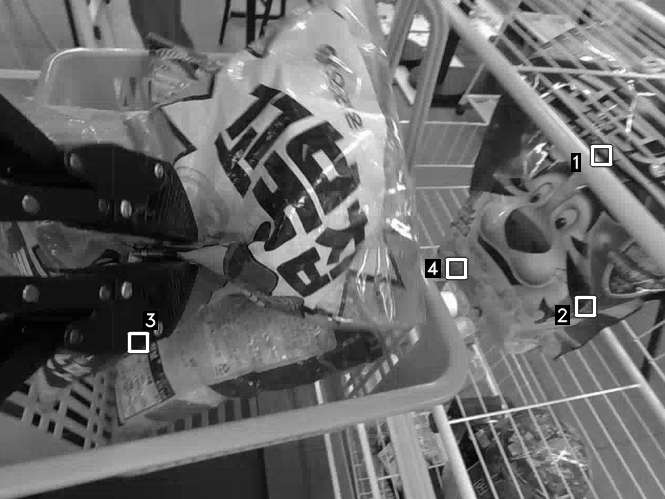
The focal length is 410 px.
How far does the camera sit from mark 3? About 131 mm.
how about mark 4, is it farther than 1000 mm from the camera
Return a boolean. False
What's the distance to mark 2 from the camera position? About 372 mm.
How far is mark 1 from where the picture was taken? About 363 mm.
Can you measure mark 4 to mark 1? About 197 mm.
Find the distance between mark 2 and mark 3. About 380 mm.
